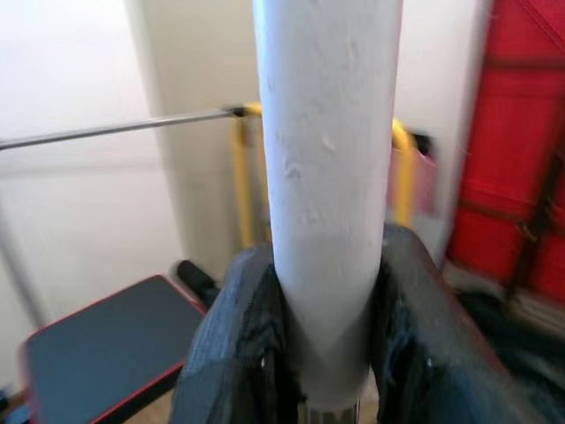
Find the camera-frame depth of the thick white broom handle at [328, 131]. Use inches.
Approximately 2.4in
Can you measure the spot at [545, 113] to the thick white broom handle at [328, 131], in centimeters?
Approximately 108.8cm
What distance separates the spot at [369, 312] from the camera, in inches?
Approximately 2.9in
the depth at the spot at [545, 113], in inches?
Approximately 35.4in
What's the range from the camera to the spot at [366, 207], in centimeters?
Approximately 6.4cm
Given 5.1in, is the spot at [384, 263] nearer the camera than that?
Yes
